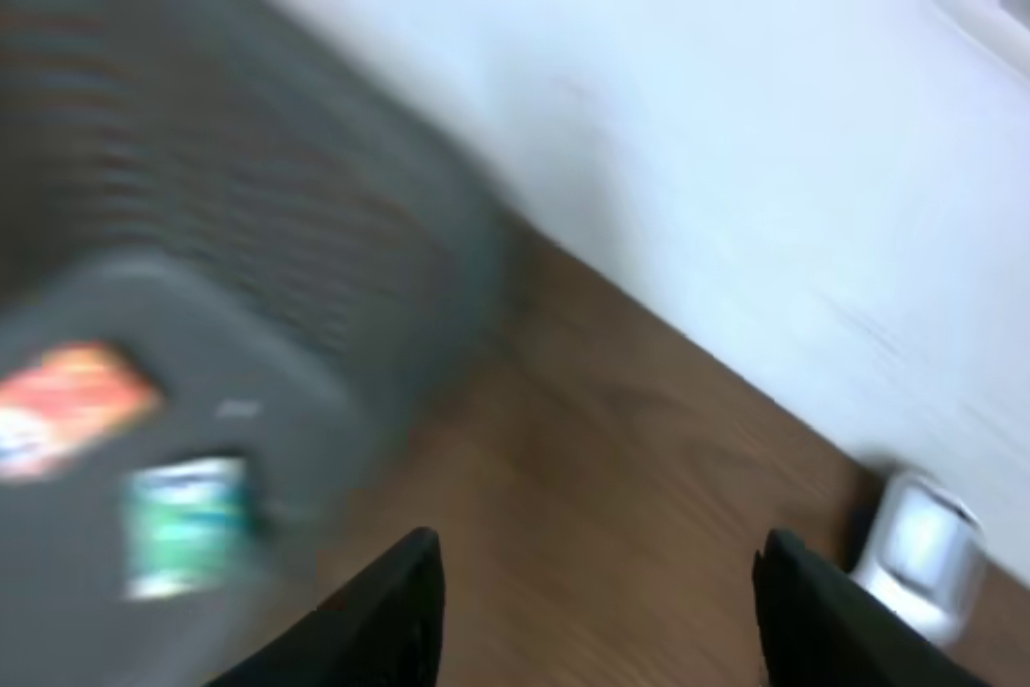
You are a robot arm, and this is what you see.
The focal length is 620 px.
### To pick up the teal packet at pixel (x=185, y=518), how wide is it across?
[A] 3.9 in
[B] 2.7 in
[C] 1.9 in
B

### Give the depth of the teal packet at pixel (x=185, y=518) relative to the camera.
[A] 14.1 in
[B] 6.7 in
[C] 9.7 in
A

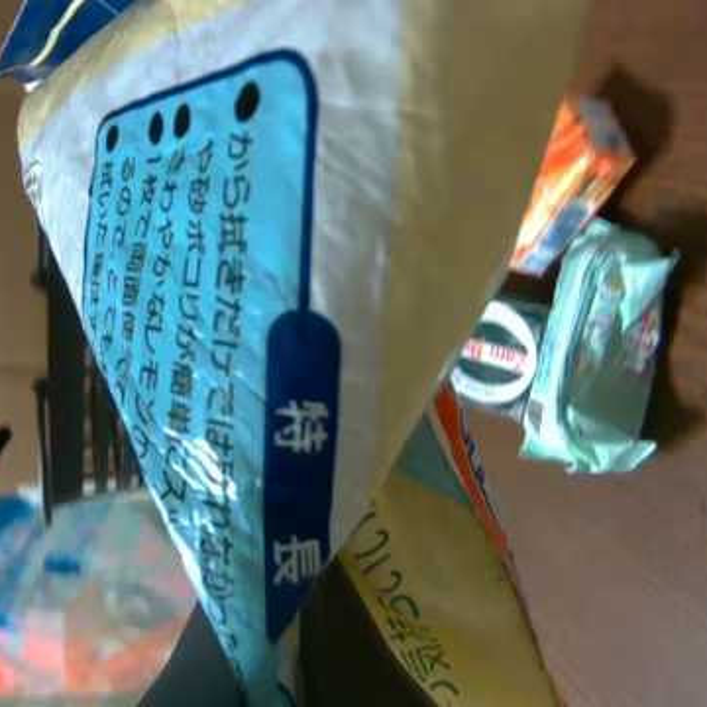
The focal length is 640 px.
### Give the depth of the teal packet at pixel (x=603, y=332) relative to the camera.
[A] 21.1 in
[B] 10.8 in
B

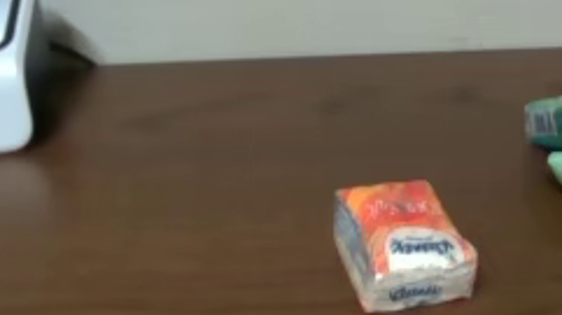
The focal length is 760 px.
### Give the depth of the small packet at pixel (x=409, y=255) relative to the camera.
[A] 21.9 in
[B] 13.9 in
B

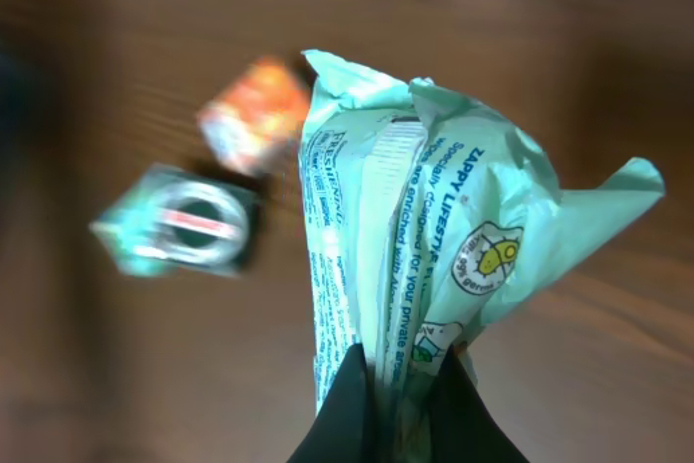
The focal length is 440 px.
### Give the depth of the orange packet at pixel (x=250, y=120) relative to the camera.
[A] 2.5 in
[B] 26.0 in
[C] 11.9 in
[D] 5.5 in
C

